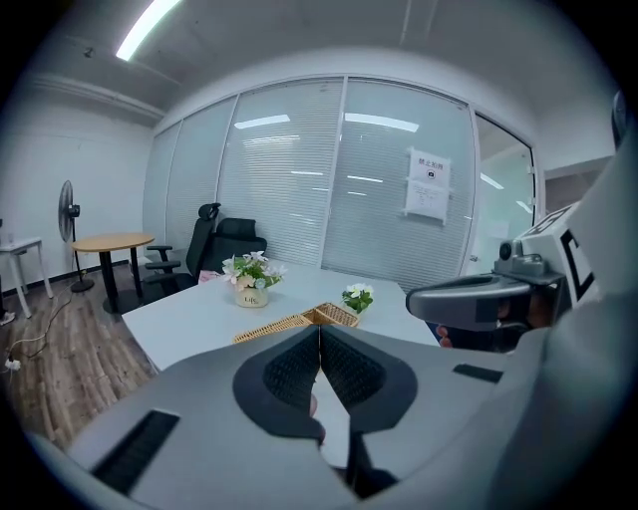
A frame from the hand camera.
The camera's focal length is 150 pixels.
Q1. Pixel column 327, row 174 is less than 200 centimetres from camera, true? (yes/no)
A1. Yes.

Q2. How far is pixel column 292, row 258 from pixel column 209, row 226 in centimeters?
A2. About 73.2 centimetres apart.

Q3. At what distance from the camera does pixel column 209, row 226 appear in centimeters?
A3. Approximately 105.8 centimetres.

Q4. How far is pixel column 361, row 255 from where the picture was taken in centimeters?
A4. Close to 105.3 centimetres.

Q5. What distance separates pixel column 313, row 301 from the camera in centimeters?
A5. Roughly 63.3 centimetres.

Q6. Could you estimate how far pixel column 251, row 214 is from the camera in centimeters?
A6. Its depth is about 119.9 centimetres.

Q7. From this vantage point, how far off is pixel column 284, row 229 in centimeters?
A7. Depth: 114.9 centimetres.

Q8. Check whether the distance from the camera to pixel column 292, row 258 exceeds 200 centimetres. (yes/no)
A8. No.

